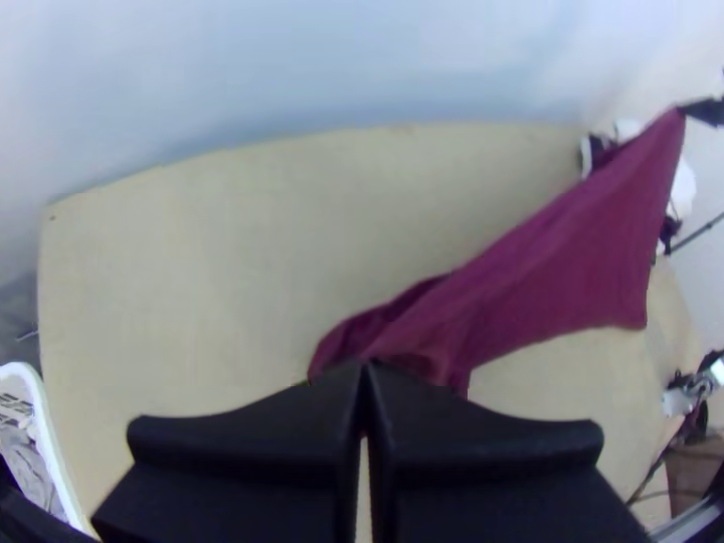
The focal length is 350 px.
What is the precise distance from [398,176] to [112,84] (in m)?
0.425

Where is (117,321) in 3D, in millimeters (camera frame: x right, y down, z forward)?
(-284, 56, 327)

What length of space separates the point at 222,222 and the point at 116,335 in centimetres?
19.3

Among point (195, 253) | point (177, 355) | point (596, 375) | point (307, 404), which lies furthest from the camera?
point (596, 375)

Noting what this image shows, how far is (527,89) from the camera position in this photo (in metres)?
0.653

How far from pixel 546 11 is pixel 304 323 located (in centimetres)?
67.8

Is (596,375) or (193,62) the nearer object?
(193,62)

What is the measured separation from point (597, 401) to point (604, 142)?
575mm

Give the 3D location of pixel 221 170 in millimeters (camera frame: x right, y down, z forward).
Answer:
(-195, -142, 443)

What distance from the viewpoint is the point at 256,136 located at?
49.8 cm

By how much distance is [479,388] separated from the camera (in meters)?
0.390

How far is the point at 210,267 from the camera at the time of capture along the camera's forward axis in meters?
0.382

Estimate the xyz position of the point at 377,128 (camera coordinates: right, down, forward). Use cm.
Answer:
(2.6, -23.8, 54.3)

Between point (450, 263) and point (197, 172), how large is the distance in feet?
1.224

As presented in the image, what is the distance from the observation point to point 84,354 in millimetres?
300

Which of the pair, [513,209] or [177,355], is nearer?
[177,355]

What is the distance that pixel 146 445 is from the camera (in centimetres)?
3.7

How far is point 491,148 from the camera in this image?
59.4cm

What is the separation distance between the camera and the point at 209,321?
1.168 feet

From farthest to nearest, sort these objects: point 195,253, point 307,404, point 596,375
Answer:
point 596,375 > point 195,253 > point 307,404

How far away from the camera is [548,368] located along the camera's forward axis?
0.423 m

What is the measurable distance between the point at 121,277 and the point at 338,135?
376mm

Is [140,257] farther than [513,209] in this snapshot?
No
